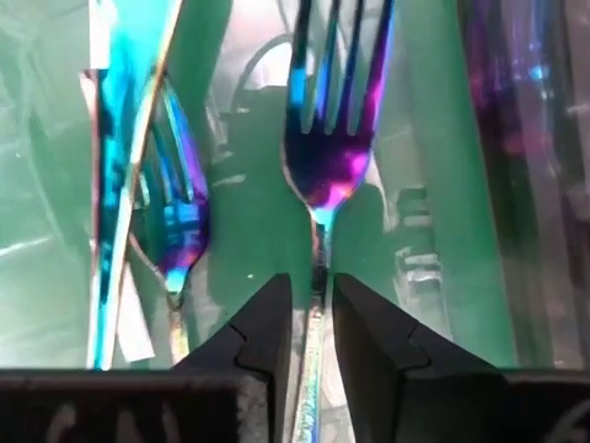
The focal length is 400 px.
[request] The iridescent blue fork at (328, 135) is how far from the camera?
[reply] roughly 104 millimetres
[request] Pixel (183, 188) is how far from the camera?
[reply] roughly 99 millimetres
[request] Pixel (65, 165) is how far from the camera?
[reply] roughly 113 millimetres
